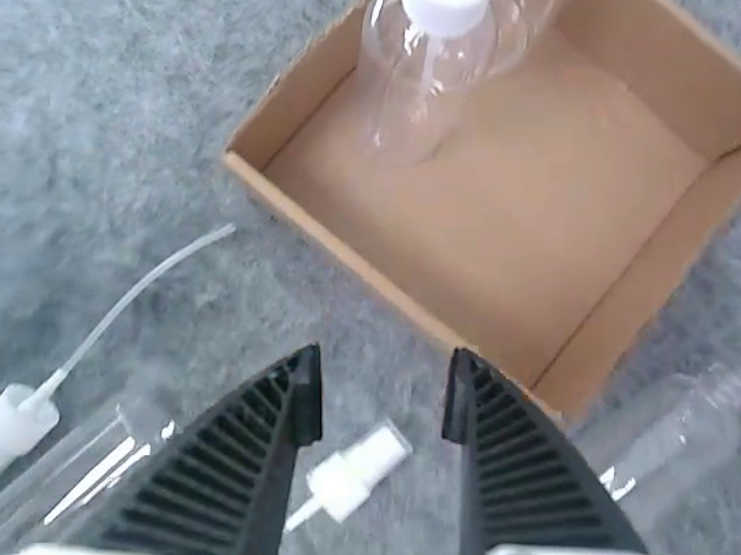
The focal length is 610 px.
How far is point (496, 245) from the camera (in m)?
0.282
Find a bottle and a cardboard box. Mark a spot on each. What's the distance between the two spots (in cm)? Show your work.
Bottle: at (674, 434), depth ≈ 27.6 cm
Cardboard box: at (531, 245), depth ≈ 28.3 cm
Gap in the image plane ≈ 10.5 cm
Depth gap = 28.3 - 27.6 = 0.7 cm
Total distance = √(gap in the image plane² + depth gap²) = √(10.5² + 0.7²) = 10.5 cm
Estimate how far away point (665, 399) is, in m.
0.279
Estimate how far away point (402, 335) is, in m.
0.271
